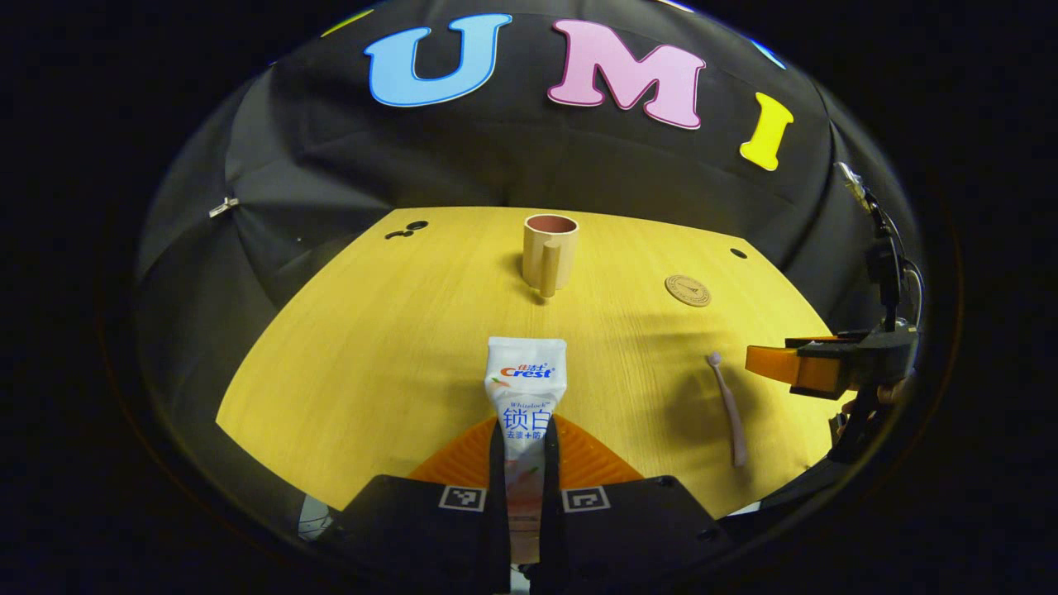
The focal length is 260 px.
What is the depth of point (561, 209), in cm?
62.8
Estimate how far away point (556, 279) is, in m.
0.377
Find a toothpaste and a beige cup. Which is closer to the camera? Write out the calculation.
Toothpaste: at (526, 360), depth: about 14.7 cm
Beige cup: at (552, 271), depth: about 33.1 cm
Compare the depths: 14.7 < 33.1
Closer: toothpaste
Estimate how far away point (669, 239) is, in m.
0.559
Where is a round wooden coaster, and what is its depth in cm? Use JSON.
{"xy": [684, 287], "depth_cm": 40.7}
